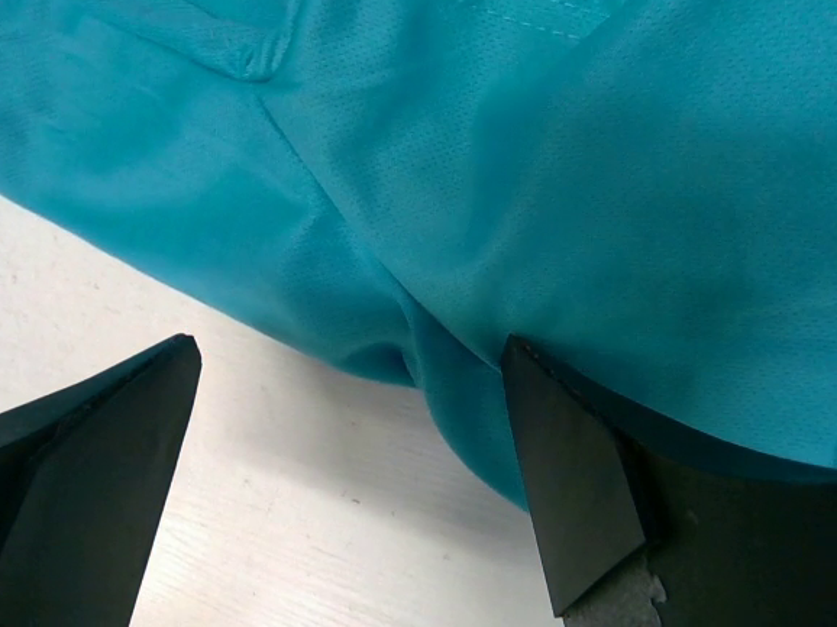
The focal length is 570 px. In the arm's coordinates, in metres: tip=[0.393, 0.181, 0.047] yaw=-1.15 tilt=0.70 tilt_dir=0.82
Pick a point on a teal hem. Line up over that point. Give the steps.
Teal hem: at (490, 120)
Going straight down, the gripper lands at: (361, 340)
Gap right in the picture ≈ 0.032 m
Gap up in the picture ≈ 0.058 m
Picture right, in the arm's axes = (cos(yaw), sin(yaw)) = (cos(-1.15), sin(-1.15)) = (0.408, -0.913)
Picture up, in the arm's axes = (-sin(yaw), cos(yaw)) = (0.913, 0.408)
Move = gap right × picture right + gap up × picture up = 0.032 × (0.408, -0.913) + 0.058 × (0.913, 0.408) = (0.066, -0.006) m
Goal = tip + move = (0.393, 0.181) + (0.066, -0.006) = (0.459, 0.175) m
Length of the move = √(0.066² + (-0.006)²) = 0.066 m
Already lined up (within 0.02 m)? 0.066 ≥ 0.02, so no
